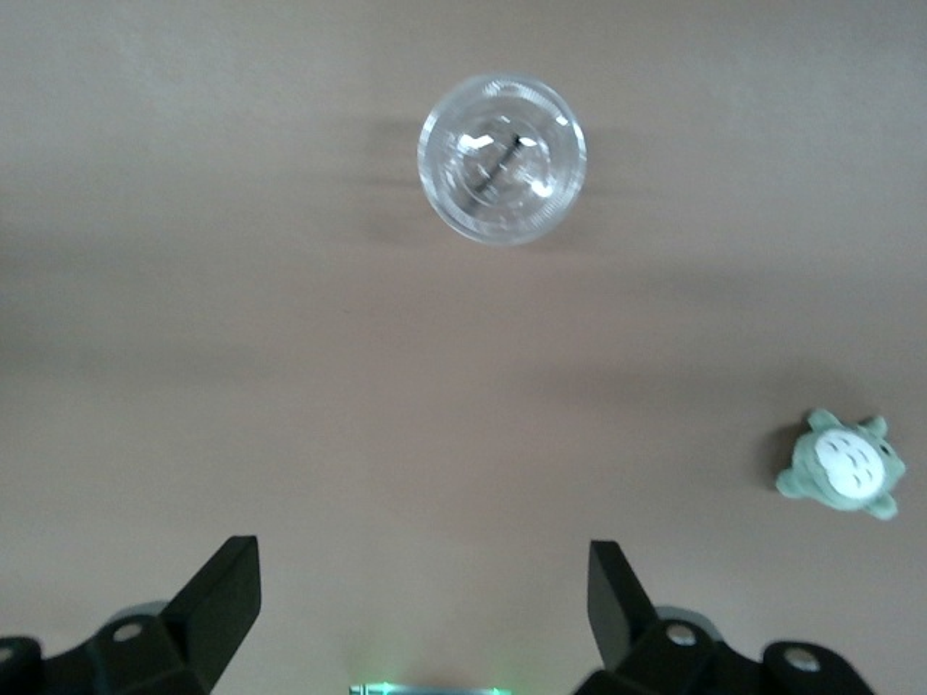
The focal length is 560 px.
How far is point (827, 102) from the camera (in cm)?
45.6
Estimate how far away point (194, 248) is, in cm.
49.3
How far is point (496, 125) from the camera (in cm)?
33.1
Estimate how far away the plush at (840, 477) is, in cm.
52.7
